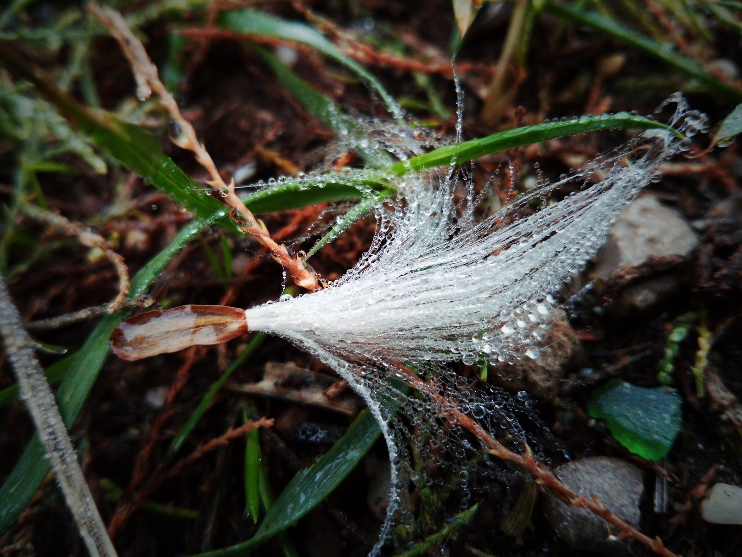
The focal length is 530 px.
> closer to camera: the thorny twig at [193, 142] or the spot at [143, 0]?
the thorny twig at [193, 142]
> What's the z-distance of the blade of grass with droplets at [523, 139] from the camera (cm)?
3.7cm
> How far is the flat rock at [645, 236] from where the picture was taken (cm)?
4.0cm
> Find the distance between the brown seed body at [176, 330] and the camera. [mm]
34mm
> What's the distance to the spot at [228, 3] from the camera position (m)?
0.052m
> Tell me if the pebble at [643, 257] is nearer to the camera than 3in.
yes
